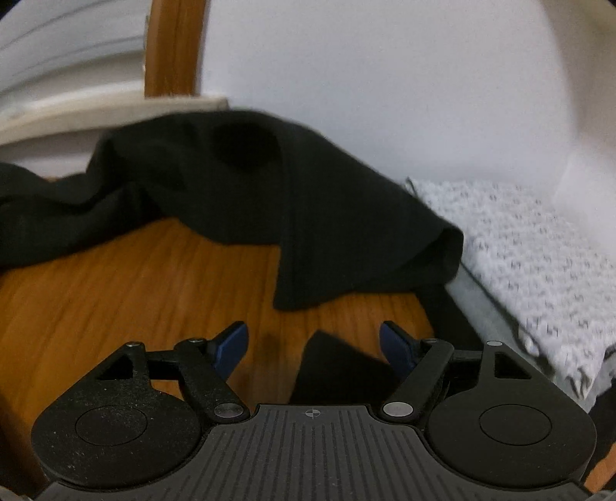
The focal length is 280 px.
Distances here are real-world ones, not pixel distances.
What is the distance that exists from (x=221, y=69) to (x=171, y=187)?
0.469 feet

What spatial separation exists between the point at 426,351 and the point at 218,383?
0.220ft

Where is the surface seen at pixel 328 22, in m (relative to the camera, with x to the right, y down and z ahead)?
(0.015, -0.244, 0.232)

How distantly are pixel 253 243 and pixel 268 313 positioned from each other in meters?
0.080

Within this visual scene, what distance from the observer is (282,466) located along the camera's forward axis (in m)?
0.039

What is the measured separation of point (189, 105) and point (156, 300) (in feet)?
0.658

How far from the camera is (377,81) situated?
275 mm

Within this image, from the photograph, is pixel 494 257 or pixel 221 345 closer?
pixel 221 345

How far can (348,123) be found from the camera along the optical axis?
0.304 m

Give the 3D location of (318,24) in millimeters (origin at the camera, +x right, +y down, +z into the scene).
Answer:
(3, -241, 234)

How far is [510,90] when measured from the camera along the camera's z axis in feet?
0.848

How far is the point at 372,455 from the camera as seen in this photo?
41 mm

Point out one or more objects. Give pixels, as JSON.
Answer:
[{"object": "white patterned cloth", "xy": [519, 246]}]

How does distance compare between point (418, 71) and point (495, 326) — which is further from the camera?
point (418, 71)

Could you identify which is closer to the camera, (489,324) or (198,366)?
(198,366)

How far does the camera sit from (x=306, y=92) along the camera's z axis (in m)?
0.280

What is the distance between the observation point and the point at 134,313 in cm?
17.3

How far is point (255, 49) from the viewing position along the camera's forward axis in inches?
9.71
